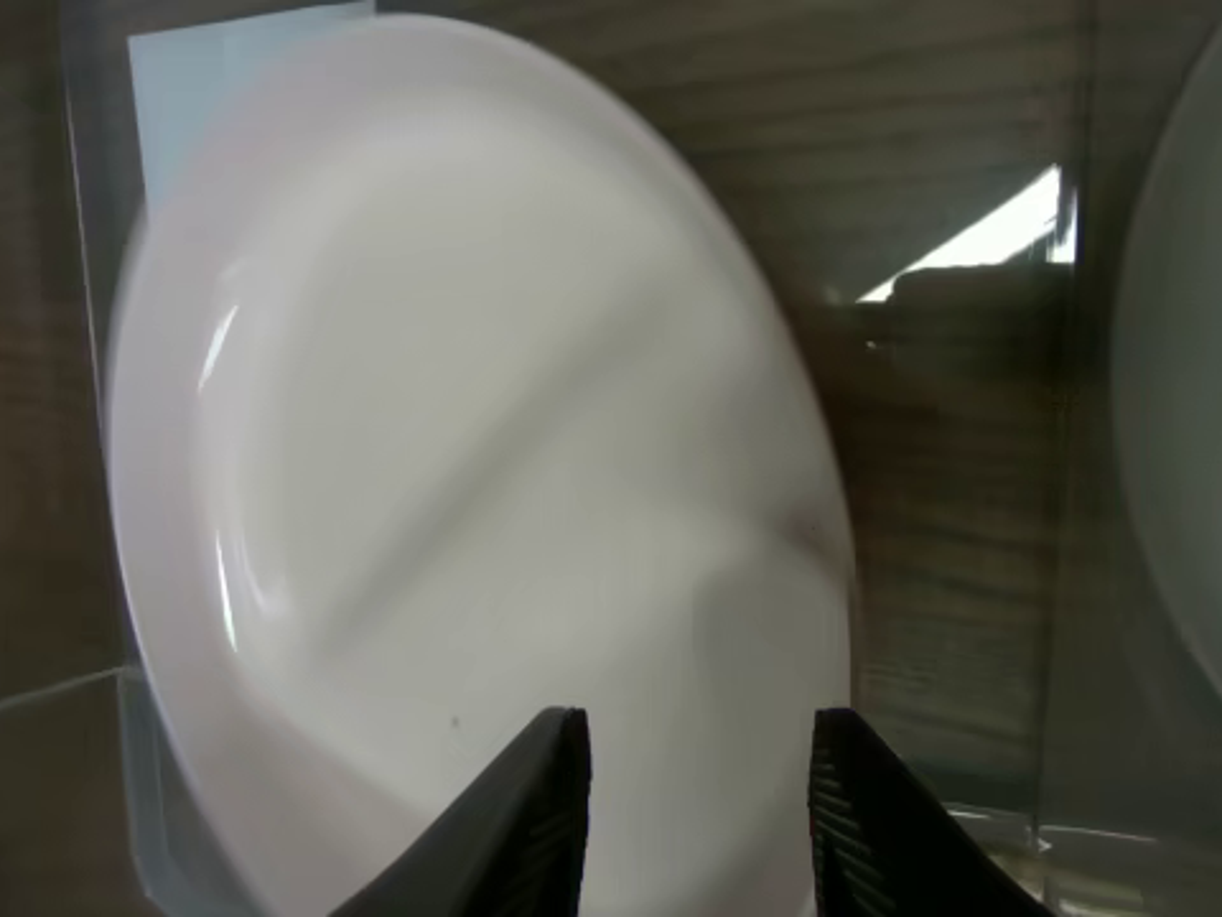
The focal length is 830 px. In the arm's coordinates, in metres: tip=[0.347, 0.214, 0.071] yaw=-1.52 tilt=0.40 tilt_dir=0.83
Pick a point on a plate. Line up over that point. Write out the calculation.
Plate: pixel (479, 505)
Going straight down, the gripper lands at: (795, 576)
Error right in the picture ≈ -0.071 m
Error up in the picture ≈ 0.011 m
Picture right, in the arm's axes = (cos(yaw), sin(yaw)) = (cos(-1.52), sin(-1.52)) = (0.051, -0.999)
Picture up, in the arm's axes = (-sin(yaw), cos(yaw)) = (0.999, 0.051)
Move = error right · picture right + error up · picture up = -0.071 · (0.051, -0.999) + 0.011 · (0.999, 0.051) = (0.007, 0.071) m
New position = tip + move = (0.347, 0.214) + (0.007, 0.071) = (0.354, 0.285) m
Length of the move = √(0.007² + 0.071²) = 0.071 m
Already lined up (within 0.02 m)? 0.071 ≥ 0.02, so no
